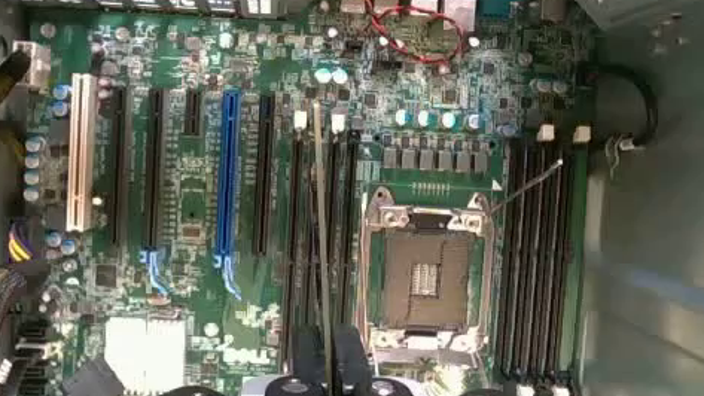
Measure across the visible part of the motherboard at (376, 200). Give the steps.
Physical size ≈ 30.6 cm
Endpoints: (26, 205), (568, 198)
Size in pixels = √((568 - 26)² + (205 - 198)²) = 542 px
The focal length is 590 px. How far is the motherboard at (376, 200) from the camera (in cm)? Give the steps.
Distance from the camera = focal length · physical size / size in pixels = 590 · 30.6 / 542 = 33.3 cm
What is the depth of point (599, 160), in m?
0.328
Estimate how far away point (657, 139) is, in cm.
28.4
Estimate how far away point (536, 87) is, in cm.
32.8
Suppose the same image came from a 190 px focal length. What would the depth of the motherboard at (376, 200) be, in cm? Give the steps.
Distance from the camera = focal length · physical size / size in pixels = 190 · 30.6 / 542 = 10.7 cm
